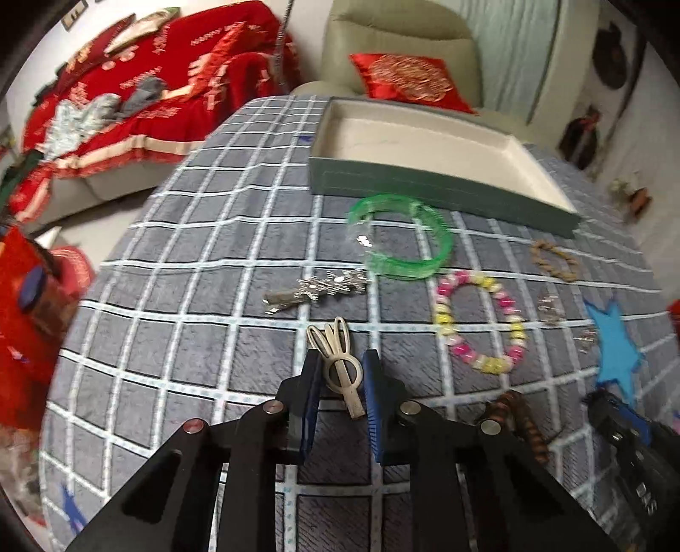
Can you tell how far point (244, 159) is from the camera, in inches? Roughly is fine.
Around 10 in.
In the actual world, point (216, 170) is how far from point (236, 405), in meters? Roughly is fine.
Around 0.23 m.
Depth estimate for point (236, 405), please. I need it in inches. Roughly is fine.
Around 4 in.
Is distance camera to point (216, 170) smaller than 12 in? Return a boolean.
True
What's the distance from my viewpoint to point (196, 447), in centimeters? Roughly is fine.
Around 5 cm.
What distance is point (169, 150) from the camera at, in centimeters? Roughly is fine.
Around 73 cm.
